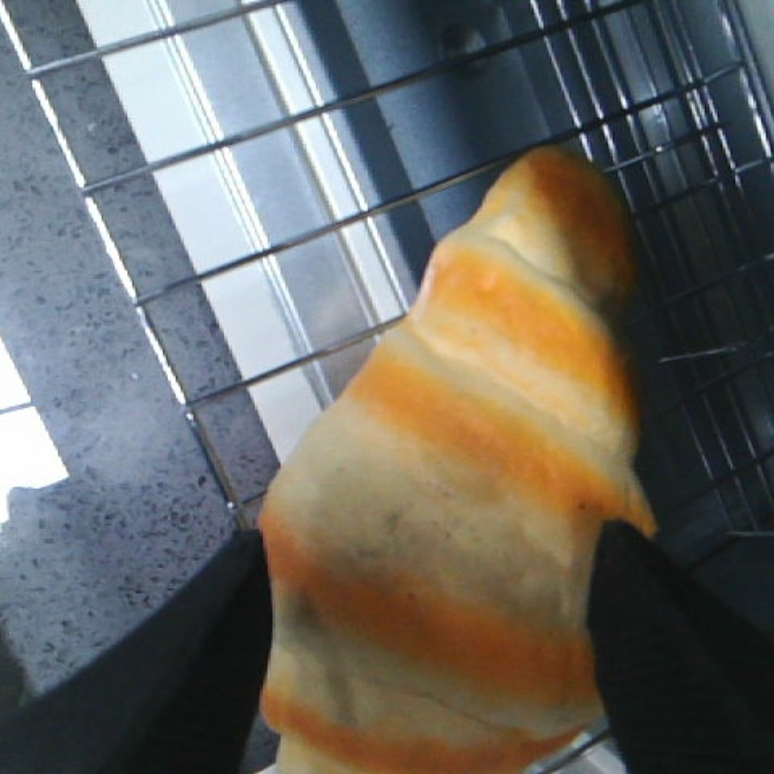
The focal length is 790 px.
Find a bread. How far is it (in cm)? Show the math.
Location: (436, 508)
Edge pixels: (287, 463), (630, 460)
Apparent span = sqrt((630 - 287)**2 + (463 - 460)**2) = 343 px
Physical span ~ 5.9 cm
Depth = focal length * physical span / apparent span = 790 * 5.9 / 343 = 13.6 cm
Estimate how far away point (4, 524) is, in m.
0.21
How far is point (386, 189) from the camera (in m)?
0.20
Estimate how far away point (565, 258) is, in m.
0.14
